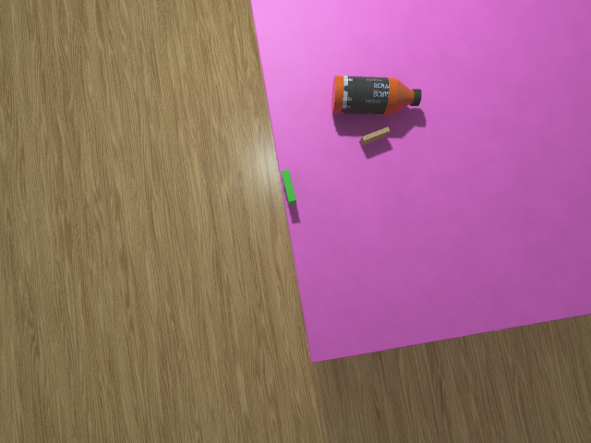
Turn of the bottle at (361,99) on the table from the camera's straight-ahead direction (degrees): 89°
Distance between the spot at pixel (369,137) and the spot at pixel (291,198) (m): 0.19 metres
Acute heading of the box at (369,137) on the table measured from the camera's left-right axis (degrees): 21°
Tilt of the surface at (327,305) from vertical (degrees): 90°
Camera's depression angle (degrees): 84°
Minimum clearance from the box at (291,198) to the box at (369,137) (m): 0.15 metres
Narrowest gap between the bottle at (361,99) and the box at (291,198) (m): 0.14 metres
